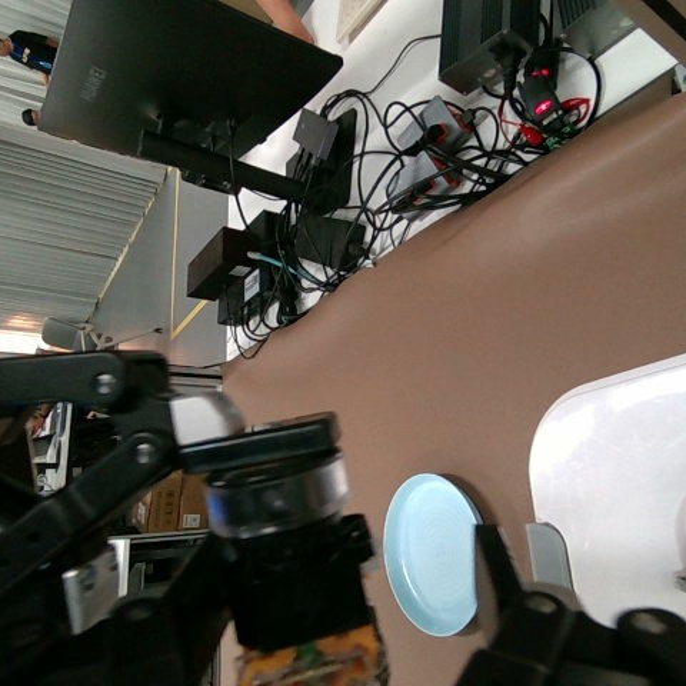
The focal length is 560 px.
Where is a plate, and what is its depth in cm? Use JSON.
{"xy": [428, 536], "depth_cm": 67.8}
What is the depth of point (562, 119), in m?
0.597
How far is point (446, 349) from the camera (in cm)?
70.4
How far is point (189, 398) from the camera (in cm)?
15.7
